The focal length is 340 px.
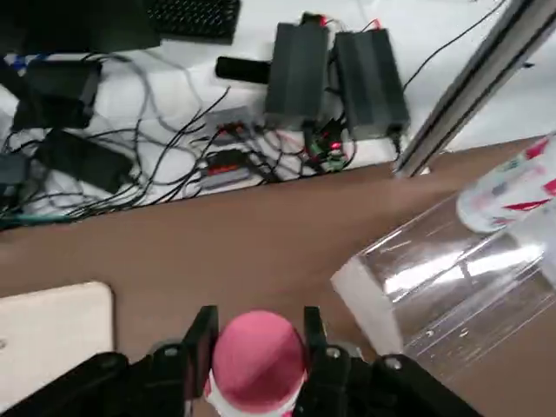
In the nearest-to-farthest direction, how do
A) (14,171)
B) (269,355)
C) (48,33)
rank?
(269,355)
(14,171)
(48,33)

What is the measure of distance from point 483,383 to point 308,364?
23.66 inches

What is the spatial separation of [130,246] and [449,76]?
76.9 centimetres

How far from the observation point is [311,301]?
0.608 m

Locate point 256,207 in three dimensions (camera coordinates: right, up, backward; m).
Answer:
(-0.045, 0.012, -0.662)

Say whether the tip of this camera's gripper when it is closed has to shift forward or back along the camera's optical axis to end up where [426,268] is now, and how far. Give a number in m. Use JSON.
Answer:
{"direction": "forward", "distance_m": 0.266}

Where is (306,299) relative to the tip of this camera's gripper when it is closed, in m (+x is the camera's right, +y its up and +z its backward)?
(0.056, -0.105, -0.453)

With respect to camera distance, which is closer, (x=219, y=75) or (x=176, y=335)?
(x=176, y=335)

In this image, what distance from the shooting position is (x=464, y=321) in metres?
0.525

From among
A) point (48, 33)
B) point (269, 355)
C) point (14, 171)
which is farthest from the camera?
point (48, 33)

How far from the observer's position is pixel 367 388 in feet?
0.324

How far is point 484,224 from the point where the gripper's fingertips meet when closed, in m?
0.401

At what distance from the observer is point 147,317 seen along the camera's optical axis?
1.978ft

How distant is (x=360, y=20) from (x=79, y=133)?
0.694 meters

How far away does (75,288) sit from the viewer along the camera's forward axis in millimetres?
616

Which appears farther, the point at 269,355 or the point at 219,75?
the point at 219,75

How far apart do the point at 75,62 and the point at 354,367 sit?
86.5cm

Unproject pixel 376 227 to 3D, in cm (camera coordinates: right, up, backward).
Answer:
(18.6, -2.7, -64.7)

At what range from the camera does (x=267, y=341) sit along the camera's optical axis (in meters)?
0.135

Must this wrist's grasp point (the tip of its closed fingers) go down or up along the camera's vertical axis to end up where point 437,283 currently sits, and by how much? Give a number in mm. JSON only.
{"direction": "down", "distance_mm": 41}

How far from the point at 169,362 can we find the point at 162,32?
2.815ft

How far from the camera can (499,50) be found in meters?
0.391

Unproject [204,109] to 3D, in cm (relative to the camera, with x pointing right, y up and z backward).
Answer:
(-16.4, 22.8, -73.4)

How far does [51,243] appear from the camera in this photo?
2.122 ft

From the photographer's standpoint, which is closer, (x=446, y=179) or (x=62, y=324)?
(x=62, y=324)

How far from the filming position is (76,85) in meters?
0.707

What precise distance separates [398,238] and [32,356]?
25.31 inches
